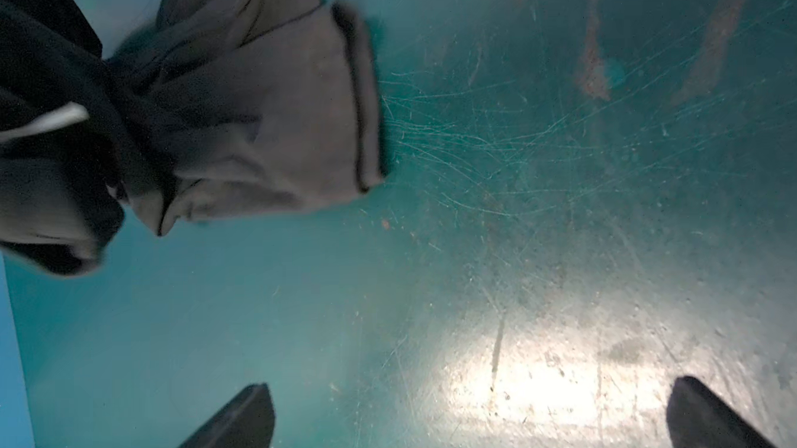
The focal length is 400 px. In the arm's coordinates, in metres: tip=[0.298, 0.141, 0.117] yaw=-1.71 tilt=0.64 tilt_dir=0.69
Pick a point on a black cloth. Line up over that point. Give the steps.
Black cloth: at (230, 123)
Going straight down, the gripper lands at: (556, 288)
Error right in the image ≈ -0.214 m
Error up in the image ≈ 0.080 m
Image right, in the arm's axes = (cos(yaw), sin(yaw)) = (cos(-1.71), sin(-1.71)) = (-0.139, -0.990)
Image up, in the arm's axes = (-sin(yaw), cos(yaw)) = (0.990, -0.139)
Move = error right × image right + error up × image up = -0.214 × (-0.139, -0.990) + 0.080 × (0.990, -0.139) = (0.109, 0.201) m
Goal = tip + move = (0.298, 0.141) + (0.109, 0.201) = (0.407, 0.342) m
Length of the move = √(0.109² + 0.201²) = 0.229 m
Lined up before the move (within 0.02 m)? 0.229 ≥ 0.02, so no
